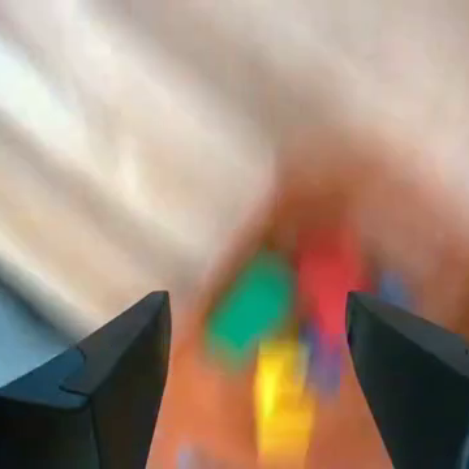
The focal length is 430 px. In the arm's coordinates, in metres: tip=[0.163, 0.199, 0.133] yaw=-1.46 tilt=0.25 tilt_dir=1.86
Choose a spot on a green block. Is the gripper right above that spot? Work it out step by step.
Green block: at (250, 312)
Going straight down, the gripper lands at: (305, 171)
Offset right in the picture ≈ -0.024 m
Offset up in the picture ≈ -0.079 m
Picture right, in the arm's axes = (cos(yaw), sin(yaw)) = (cos(-1.46), sin(-1.46)) = (0.111, -0.994)
Picture up, in the arm's axes = (-sin(yaw), cos(yaw)) = (0.994, 0.111)
Move = offset right · picture right + offset up · picture up = -0.024 · (0.111, -0.994) + (-0.079) · (0.994, 0.111) = (-0.081, 0.015) m
Goal = tip + move = (0.163, 0.199) + (-0.081, 0.015) = (0.082, 0.214) m
Distance to move = √((-0.081)² + 0.015²) = 0.082 m
Lined up (within 0.02 m)? 0.082 ≥ 0.02, so no
